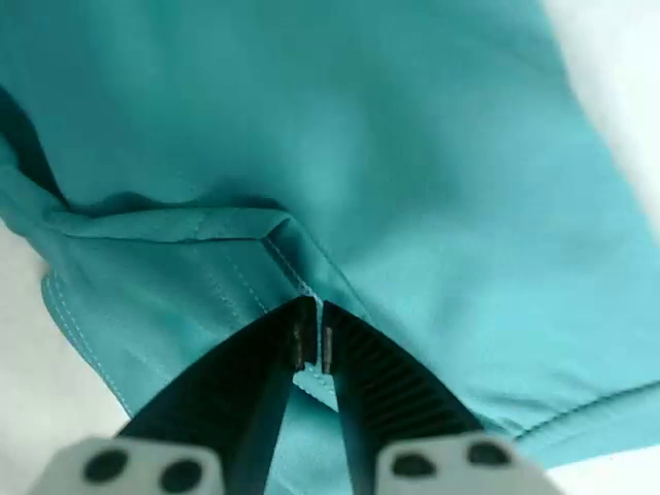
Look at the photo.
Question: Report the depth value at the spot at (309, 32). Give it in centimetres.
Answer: 10.7 centimetres, roughly.

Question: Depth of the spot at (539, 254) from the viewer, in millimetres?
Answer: Roughly 127 millimetres.

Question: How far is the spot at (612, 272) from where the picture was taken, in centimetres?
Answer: The depth is 12.7 centimetres.

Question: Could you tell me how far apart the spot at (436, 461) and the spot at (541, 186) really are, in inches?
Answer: roughly 3.0 inches

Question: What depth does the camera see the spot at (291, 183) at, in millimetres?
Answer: Looks like 126 millimetres.

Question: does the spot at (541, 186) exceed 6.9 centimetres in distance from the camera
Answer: Yep

